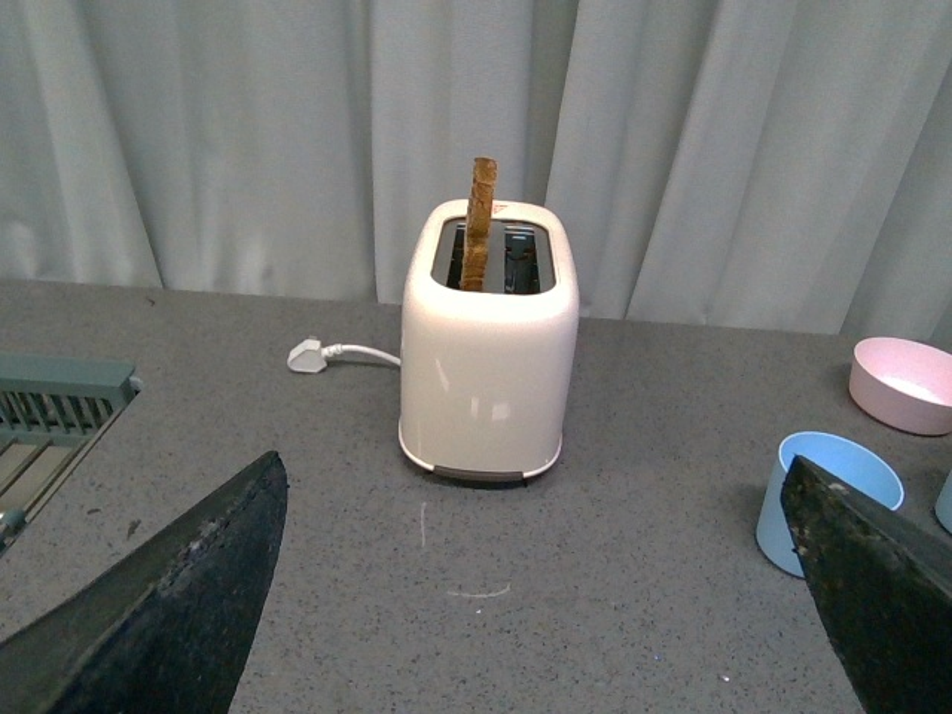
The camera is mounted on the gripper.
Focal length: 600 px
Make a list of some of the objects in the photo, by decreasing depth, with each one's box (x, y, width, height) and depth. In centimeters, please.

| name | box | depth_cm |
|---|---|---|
| pink bowl | [849, 338, 103, 98] | 63.2 |
| green dish rack | [0, 353, 137, 199] | 59.5 |
| light blue cup | [934, 473, 18, 60] | 48.3 |
| light blue cup | [756, 431, 148, 146] | 42.7 |
| white toaster | [399, 199, 180, 283] | 41.9 |

